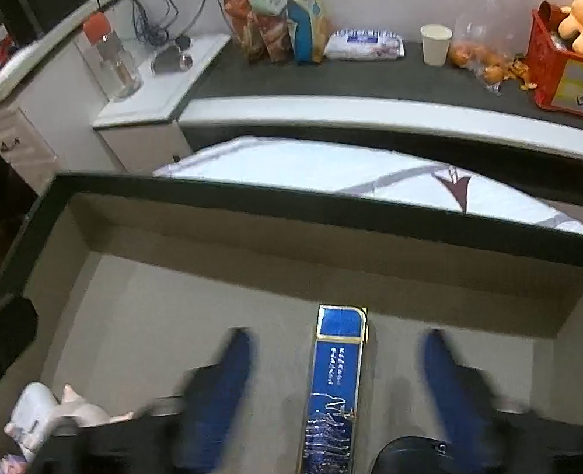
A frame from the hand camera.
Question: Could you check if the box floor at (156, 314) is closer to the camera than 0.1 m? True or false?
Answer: False.

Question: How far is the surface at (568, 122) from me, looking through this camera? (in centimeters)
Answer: 55.1 cm or so.

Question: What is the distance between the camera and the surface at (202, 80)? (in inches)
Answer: Maybe 32.8 in.

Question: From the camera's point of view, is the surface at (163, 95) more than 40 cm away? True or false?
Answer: True.

